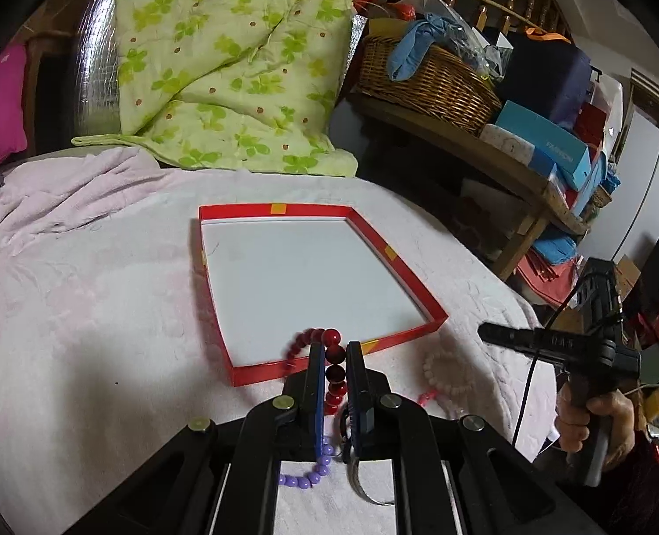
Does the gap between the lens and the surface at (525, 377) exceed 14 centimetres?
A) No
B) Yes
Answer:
B)
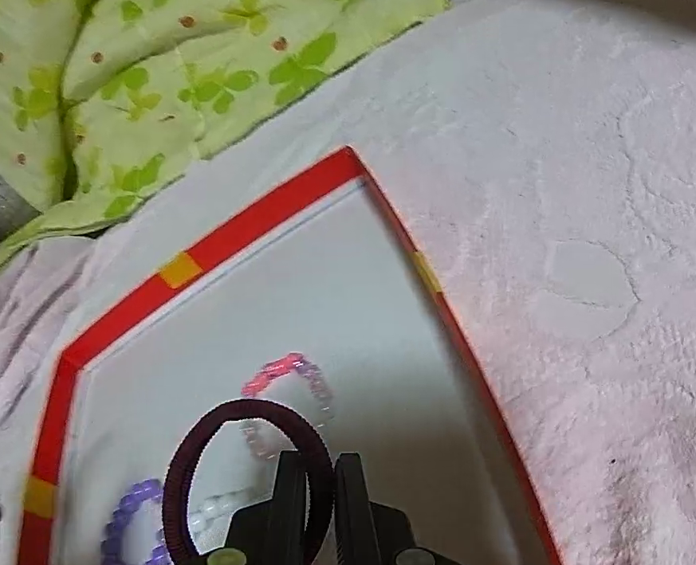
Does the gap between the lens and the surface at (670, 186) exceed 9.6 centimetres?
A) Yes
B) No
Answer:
A)
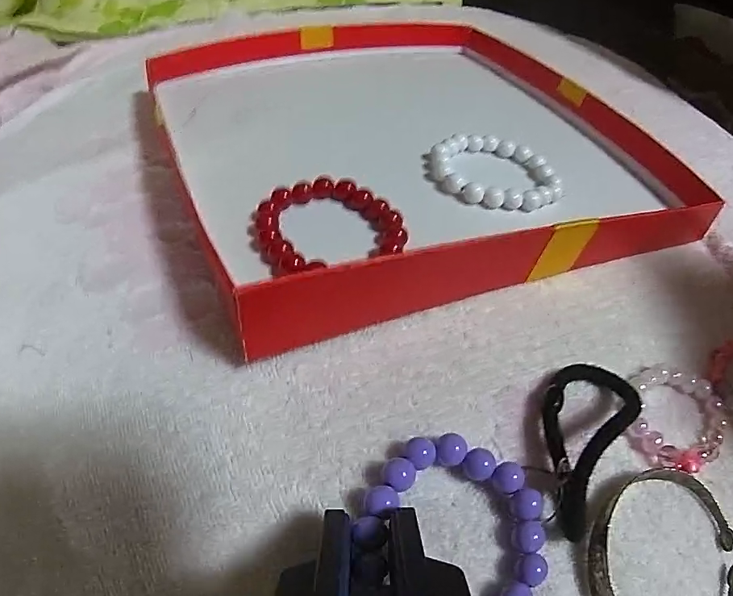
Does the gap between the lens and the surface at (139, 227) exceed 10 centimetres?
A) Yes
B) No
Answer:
A)
